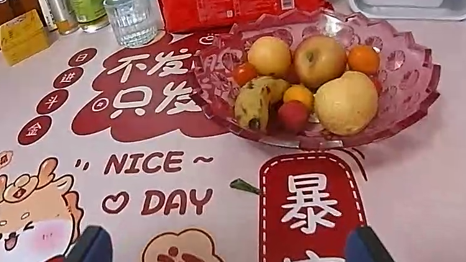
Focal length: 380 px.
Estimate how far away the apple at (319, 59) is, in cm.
44.5
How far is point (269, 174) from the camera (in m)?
0.38
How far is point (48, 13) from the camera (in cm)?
77.3
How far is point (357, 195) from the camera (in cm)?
34.3
